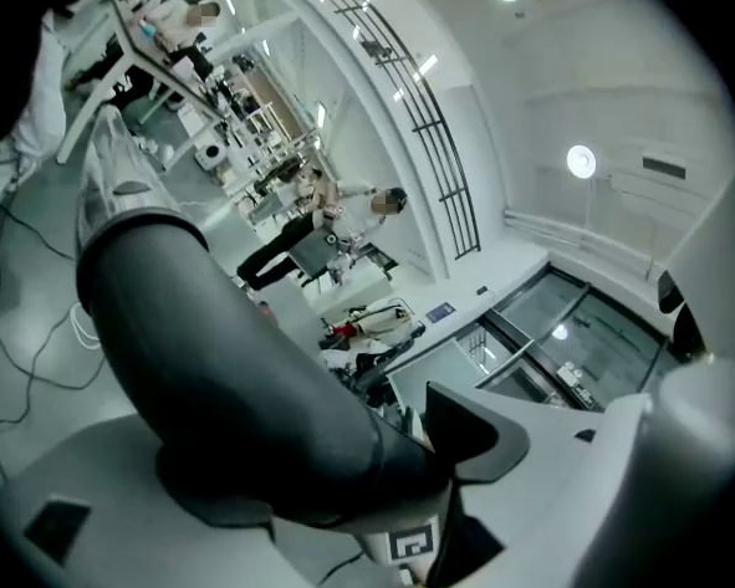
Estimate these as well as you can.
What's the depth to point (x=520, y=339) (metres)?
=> Around 2.353 metres.
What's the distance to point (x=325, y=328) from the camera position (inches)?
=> Around 140.1 inches.
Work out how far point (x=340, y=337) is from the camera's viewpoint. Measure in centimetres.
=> Depth: 282.5 centimetres.
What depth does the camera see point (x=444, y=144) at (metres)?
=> 2.732 metres.
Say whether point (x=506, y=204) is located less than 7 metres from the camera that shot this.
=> yes
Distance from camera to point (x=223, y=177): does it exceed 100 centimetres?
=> yes
